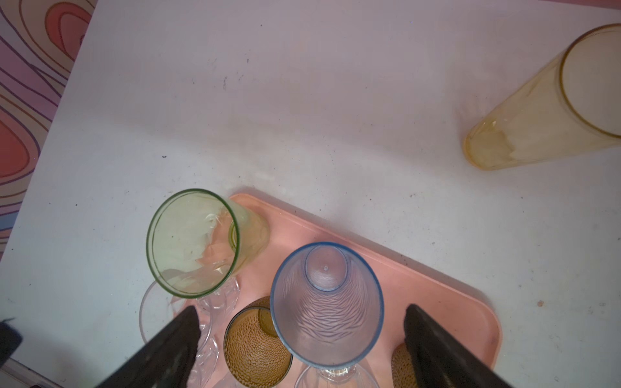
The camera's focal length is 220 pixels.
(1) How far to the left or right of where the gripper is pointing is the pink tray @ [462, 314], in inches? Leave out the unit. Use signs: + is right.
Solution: +8.1
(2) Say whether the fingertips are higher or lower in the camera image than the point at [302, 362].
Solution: Higher
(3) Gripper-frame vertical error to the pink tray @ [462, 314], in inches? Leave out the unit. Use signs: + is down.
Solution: +6.2
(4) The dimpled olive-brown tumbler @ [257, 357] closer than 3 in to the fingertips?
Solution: No
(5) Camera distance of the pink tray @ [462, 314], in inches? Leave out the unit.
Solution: 10.5
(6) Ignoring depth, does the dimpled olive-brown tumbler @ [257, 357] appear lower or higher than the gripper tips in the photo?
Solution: Lower
